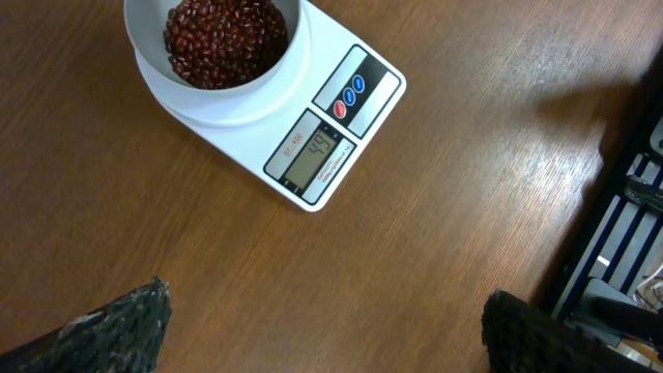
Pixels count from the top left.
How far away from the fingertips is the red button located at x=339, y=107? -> 23.1 centimeters
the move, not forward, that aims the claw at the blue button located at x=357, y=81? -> 2.3 centimeters to the right, then 2.4 centimeters up
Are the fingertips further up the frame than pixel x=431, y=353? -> yes
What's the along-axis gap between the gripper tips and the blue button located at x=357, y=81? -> 24.4 centimeters
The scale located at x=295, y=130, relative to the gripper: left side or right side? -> left
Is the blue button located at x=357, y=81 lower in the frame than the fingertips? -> no
